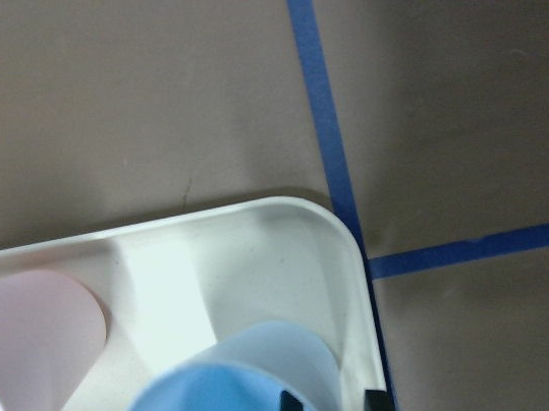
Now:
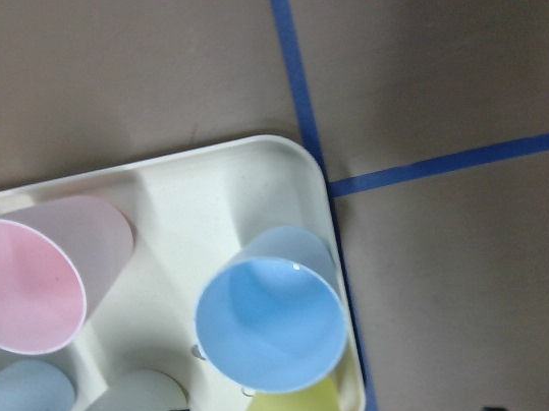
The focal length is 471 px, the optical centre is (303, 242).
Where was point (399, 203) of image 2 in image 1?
[464, 290]
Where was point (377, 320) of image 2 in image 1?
out of view
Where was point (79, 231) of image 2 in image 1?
[16, 331]
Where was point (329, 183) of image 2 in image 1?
[367, 260]
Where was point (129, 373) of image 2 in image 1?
out of view
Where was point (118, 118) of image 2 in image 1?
[90, 171]
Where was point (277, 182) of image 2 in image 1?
[296, 258]
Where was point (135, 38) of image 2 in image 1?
[114, 68]
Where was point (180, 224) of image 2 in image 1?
[168, 309]
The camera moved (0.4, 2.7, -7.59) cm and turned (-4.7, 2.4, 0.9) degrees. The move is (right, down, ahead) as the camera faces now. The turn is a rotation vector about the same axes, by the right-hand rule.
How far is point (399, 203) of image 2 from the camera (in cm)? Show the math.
Same point in image 1: (464, 290)
Lens distortion: small
Without the rotation = (464, 290) rotated by (4.7, -2.4, -0.9) degrees = (442, 248)
Shift in y = 248 - 203 = 45 px
Pixels from centre = 248 - 242 = 6 px
Depth = (focal length * move down - pixels from centre * move ahead) / shift = (471 * 2.7 - 6 * (-7.59)) / 45 = (1271.7 - (-45.54)) / 45 = 1317.24 / 45 = 29.3 cm
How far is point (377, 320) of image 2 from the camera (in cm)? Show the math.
Same point in image 1: out of view, so can't triangulate
Estimated depth ≈ 32.2 cm
